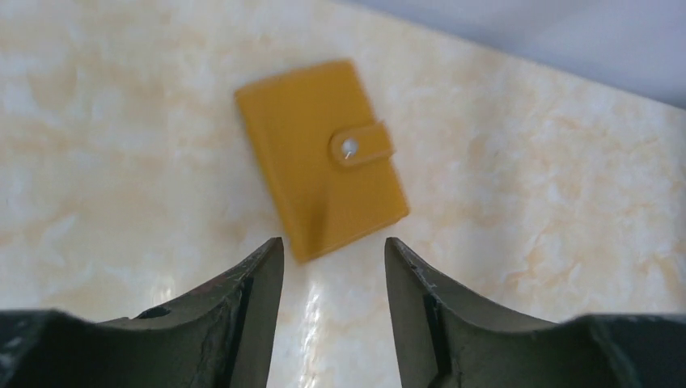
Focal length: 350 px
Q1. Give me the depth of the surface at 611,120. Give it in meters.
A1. about 0.307 meters

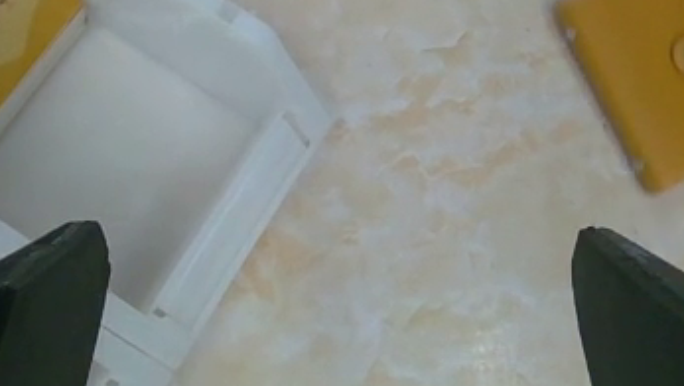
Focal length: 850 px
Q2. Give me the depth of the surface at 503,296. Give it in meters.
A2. about 0.395 meters

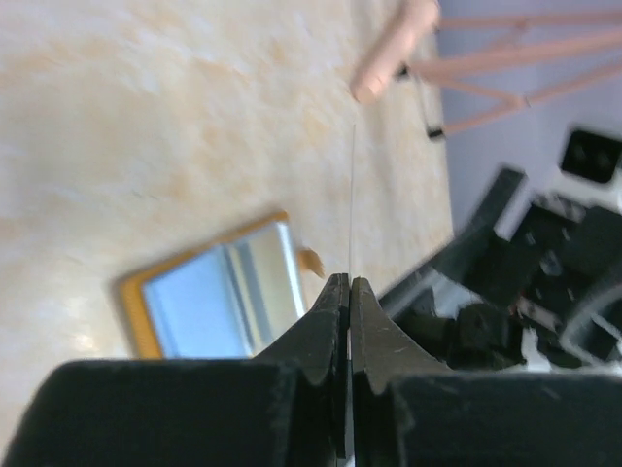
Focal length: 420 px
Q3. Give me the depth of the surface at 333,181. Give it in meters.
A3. about 0.439 meters

